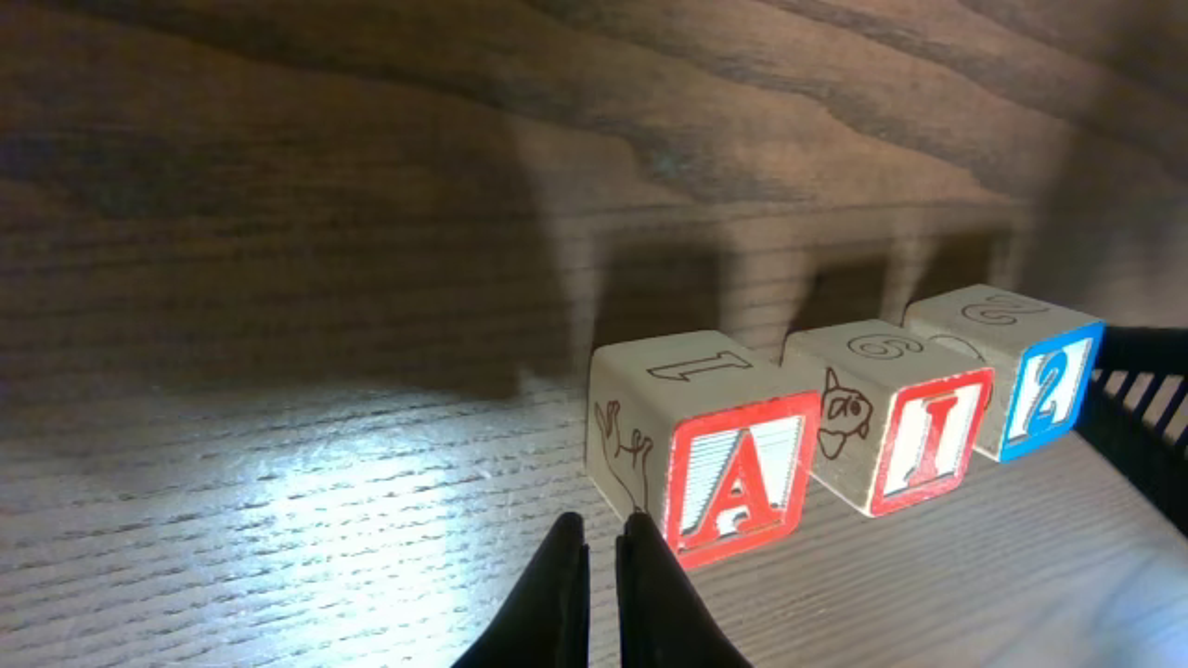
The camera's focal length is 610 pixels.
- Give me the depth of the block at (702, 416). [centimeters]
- about 9.3 cm
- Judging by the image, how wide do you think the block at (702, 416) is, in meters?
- about 0.041 m
